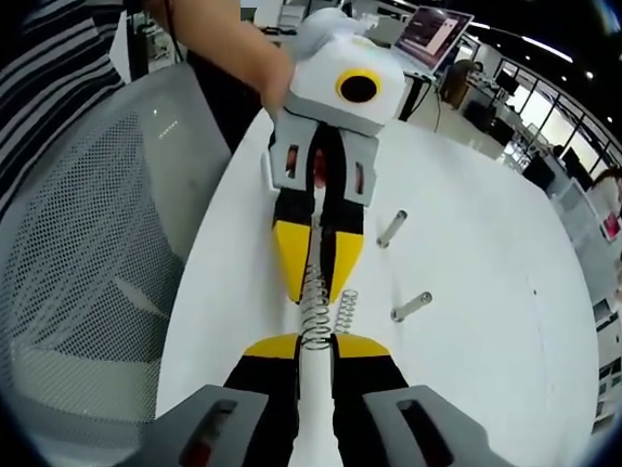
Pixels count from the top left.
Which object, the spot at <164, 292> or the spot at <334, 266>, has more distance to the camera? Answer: the spot at <164, 292>
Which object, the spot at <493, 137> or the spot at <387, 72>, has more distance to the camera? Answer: the spot at <493, 137>
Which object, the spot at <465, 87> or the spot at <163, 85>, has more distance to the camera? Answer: the spot at <465, 87>
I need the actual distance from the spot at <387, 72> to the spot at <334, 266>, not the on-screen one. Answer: 123 mm
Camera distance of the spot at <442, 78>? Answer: 3555 mm
